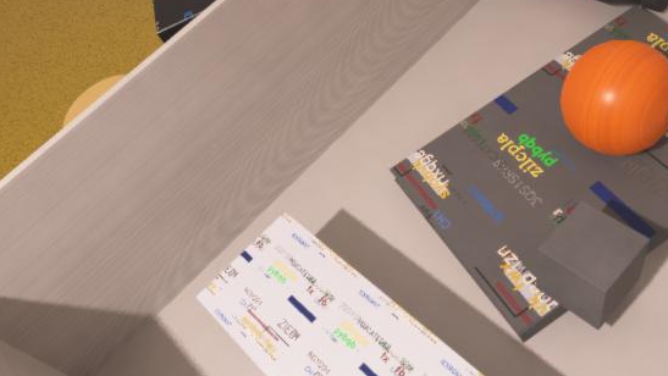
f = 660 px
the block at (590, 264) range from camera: 34.7cm
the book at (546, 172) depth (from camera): 44.1cm
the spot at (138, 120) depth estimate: 42.0cm
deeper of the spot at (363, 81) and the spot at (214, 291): the spot at (363, 81)
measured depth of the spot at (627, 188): 41.3cm
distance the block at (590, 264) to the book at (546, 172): 10.7cm
